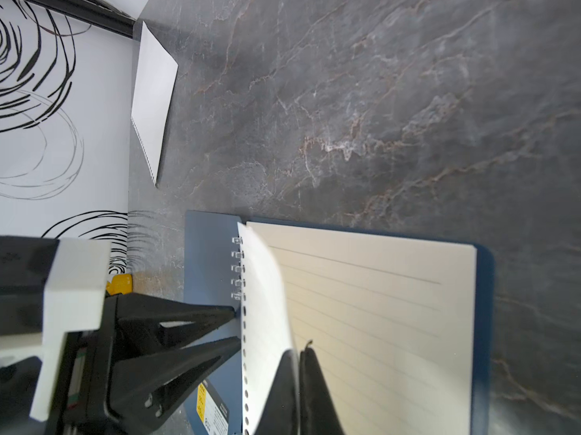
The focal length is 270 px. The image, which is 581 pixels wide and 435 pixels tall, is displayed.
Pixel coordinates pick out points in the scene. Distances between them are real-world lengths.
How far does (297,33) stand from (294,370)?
0.541 feet

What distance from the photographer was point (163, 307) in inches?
7.57

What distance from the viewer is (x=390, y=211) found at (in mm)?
112

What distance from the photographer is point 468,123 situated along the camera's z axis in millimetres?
88

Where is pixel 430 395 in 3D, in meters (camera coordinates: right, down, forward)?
(0.053, 0.063, 0.100)

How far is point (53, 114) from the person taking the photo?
0.562 meters

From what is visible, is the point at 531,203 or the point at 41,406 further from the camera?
the point at 41,406

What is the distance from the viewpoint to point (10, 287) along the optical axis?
0.336 feet

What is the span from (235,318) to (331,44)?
19.1 cm

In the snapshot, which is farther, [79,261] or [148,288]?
[148,288]

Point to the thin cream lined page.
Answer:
(263,302)

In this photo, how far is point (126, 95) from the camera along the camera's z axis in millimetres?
628

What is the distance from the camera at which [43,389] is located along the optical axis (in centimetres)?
14.3

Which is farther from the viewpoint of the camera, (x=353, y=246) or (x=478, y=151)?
(x=353, y=246)

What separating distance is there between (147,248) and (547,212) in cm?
50.9

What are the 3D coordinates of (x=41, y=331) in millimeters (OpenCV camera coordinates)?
(-105, 45, 116)

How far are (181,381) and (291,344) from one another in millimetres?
92

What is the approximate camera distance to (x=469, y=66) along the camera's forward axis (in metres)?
0.088
